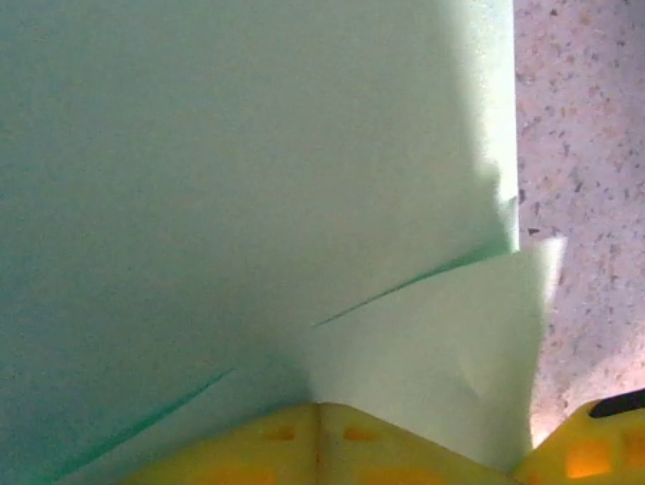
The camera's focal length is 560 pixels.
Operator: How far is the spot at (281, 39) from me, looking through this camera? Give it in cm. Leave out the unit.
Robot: 8.1
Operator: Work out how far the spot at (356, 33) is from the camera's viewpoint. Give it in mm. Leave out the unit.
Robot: 90
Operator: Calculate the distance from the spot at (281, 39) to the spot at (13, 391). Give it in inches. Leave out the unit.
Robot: 2.3
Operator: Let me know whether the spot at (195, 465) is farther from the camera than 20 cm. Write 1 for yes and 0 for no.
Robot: 0
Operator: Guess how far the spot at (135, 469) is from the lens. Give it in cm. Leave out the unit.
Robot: 7.7
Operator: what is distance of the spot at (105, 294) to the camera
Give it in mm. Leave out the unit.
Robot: 71
